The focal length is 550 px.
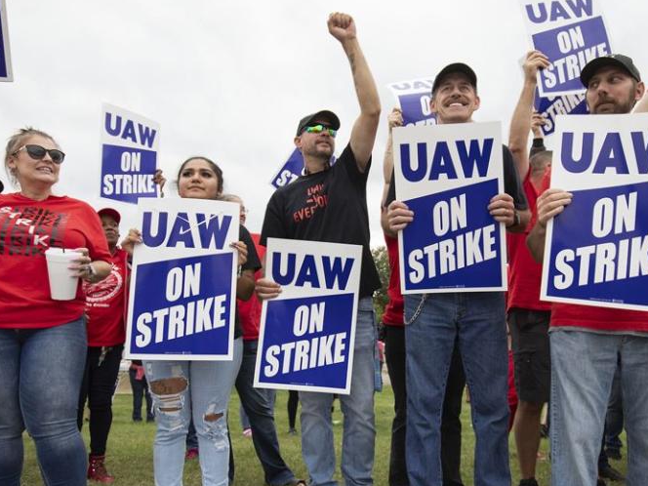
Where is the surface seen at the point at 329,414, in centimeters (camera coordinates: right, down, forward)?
(3, 110, 345)

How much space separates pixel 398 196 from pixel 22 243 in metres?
2.09

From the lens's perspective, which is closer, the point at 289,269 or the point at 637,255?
the point at 637,255

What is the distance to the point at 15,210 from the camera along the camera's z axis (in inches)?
119

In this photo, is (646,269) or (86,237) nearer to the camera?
(646,269)

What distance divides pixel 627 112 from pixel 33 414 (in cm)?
362

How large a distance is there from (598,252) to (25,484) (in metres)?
4.41

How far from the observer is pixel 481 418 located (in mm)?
2952

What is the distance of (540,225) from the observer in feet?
9.34

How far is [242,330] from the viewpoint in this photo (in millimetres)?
4219

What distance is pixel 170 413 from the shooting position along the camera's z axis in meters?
3.12

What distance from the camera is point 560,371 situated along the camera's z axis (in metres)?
2.72

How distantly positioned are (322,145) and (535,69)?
1456 mm

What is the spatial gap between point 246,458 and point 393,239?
130 inches

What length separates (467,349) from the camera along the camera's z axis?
3011 millimetres

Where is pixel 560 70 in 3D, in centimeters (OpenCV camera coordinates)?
(217, -158, 520)

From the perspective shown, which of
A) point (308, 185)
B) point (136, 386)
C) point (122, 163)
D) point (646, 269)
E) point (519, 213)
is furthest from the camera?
point (136, 386)

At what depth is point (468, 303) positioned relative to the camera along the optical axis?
3.02m

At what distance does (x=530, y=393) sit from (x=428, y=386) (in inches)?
44.1

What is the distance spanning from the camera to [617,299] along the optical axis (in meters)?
2.57

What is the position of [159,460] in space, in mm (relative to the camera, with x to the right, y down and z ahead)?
(-957, 1262, 3078)

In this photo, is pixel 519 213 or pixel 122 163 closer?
pixel 519 213

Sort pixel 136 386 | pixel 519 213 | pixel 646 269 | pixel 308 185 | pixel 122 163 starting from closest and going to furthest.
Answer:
pixel 646 269 < pixel 519 213 < pixel 308 185 < pixel 122 163 < pixel 136 386
